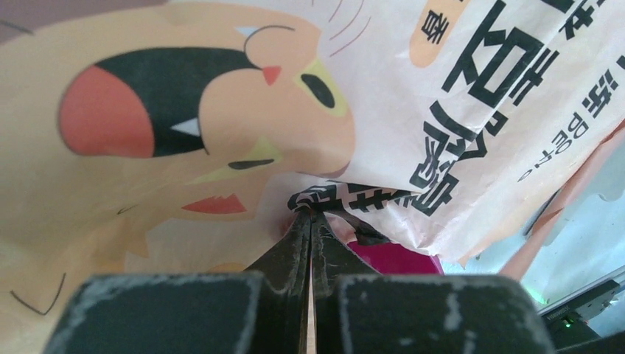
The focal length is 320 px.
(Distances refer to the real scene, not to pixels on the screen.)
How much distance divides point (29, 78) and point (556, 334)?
0.52m

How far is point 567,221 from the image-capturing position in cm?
27.0

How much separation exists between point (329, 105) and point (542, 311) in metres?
0.43

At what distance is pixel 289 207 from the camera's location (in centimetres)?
14.4

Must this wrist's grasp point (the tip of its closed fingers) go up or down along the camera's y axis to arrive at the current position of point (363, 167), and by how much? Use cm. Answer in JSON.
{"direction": "up", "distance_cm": 2.2}

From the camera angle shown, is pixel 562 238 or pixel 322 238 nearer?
pixel 322 238

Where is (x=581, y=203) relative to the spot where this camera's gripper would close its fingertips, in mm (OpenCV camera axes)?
(222, 3, 108)

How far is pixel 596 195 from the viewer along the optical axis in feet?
0.84

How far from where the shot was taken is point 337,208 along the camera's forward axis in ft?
0.46

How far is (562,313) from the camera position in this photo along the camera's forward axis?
0.39 meters

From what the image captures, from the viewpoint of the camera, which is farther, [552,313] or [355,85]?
[552,313]

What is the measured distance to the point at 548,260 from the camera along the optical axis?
1.009 ft

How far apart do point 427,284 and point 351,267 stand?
0.165 feet

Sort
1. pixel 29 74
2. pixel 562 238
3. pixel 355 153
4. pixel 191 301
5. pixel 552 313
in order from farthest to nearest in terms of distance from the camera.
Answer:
pixel 552 313 > pixel 562 238 > pixel 355 153 > pixel 29 74 > pixel 191 301

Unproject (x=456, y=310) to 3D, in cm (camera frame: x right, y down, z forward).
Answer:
(1.4, 1.3, 3.2)

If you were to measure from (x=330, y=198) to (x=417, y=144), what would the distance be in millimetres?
42

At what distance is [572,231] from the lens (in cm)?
28.7

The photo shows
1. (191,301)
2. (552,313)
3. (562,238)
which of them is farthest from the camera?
(552,313)

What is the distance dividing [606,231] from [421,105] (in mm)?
335

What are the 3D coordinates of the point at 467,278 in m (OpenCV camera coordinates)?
(0.016, 0.011, 0.034)

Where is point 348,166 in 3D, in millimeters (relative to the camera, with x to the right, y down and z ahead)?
(14, -5, 127)

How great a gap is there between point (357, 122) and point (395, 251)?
0.08 m

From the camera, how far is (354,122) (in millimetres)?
119

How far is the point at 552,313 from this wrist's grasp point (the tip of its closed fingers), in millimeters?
412

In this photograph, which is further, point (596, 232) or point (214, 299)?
point (596, 232)

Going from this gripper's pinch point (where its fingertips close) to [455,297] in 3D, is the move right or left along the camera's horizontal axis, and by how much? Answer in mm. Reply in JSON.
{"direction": "right", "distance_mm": 16}

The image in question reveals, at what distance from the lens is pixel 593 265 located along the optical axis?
0.36 meters
